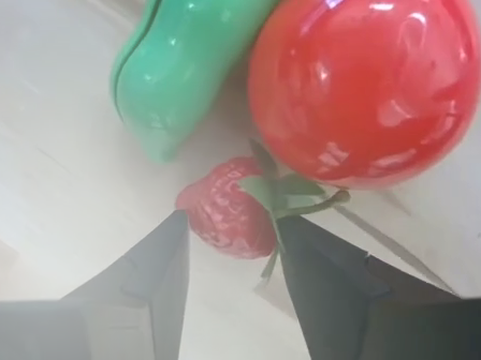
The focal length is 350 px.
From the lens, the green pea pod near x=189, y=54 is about 0.088 m away.
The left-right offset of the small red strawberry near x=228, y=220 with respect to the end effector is 0.006 m to the left.
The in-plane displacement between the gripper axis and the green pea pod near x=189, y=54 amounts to 0.016 m to the left and 0.052 m up.
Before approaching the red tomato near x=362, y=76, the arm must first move 0.022 m to the right and 0.048 m up.
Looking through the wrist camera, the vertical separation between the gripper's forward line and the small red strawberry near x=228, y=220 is 0.004 m up.
